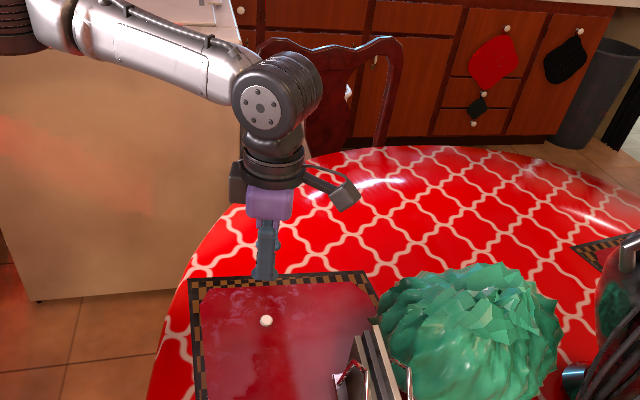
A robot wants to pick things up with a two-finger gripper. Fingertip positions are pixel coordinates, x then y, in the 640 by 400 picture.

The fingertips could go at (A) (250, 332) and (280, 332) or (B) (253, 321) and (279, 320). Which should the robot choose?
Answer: B

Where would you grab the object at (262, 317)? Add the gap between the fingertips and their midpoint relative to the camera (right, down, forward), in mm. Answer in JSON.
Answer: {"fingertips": [[251, 320], [281, 322]], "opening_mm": 41, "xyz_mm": [-75, 171, 635]}

